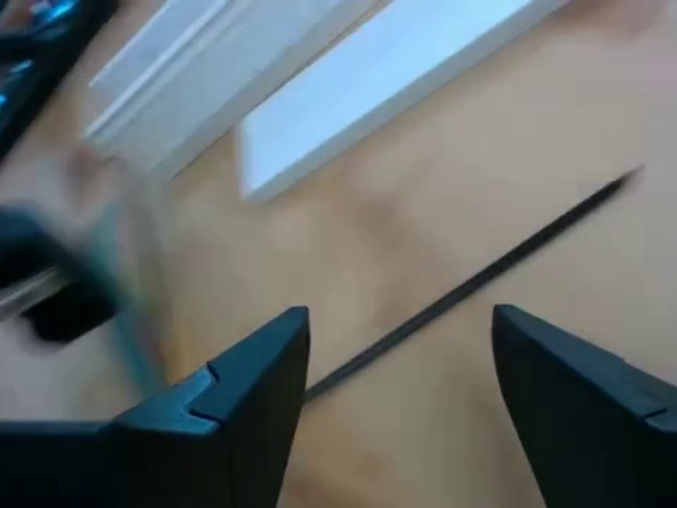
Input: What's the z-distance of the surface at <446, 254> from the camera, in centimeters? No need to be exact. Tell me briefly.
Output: The surface at <446, 254> appears at a camera distance of 15 cm.
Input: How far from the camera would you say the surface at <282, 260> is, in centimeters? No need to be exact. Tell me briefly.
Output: Relative to the camera, the surface at <282, 260> sits at a depth of 19 cm.
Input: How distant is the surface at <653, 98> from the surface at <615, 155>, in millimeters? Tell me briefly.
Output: The surface at <615, 155> and the surface at <653, 98> are 21 mm apart.
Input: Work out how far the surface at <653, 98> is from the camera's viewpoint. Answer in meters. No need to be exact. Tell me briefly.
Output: The z-distance from the camera to the surface at <653, 98> is 0.13 m.
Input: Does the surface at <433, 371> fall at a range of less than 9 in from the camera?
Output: yes
